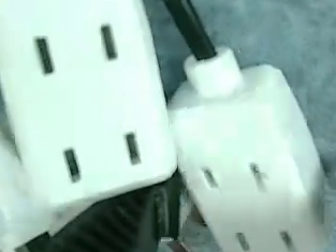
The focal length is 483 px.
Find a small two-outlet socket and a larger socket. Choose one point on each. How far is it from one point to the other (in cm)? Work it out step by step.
Small two-outlet socket: pixel (252, 150), depth ≈ 10.8 cm
Larger socket: pixel (74, 81), depth ≈ 9.6 cm
Gap across the image ≈ 3.9 cm
Depth gap = 10.8 - 9.6 = 1.2 cm
Total distance = √(gap across the image² + depth gap²) = √(3.9² + 1.2²) = 4.1 cm
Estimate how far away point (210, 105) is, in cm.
10.6
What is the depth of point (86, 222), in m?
0.100
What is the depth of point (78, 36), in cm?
9.5
